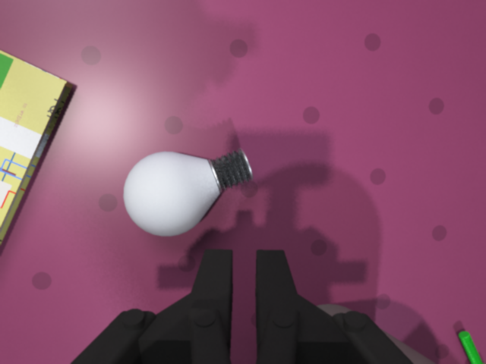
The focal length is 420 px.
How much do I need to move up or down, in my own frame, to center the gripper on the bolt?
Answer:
down 120mm
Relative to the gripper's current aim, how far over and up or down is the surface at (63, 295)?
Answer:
left 90mm; down 72mm
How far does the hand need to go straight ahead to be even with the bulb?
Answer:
about 61mm
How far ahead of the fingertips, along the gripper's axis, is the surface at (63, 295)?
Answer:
about 63mm
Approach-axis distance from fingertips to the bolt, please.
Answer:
about 72mm
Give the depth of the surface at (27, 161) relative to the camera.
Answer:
about 187mm
